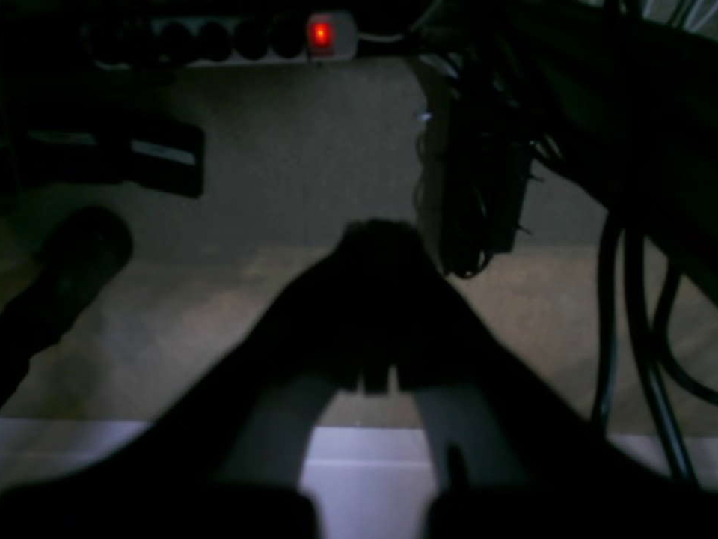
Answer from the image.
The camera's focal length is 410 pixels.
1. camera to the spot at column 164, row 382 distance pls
1065 millimeters
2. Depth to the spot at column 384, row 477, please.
1149 millimeters
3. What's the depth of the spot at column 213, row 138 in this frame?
679 millimeters
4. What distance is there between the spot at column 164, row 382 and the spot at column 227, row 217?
558 millimeters
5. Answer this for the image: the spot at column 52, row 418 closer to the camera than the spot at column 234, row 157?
no
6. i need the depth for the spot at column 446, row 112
625 millimeters
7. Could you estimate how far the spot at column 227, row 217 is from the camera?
764 millimeters
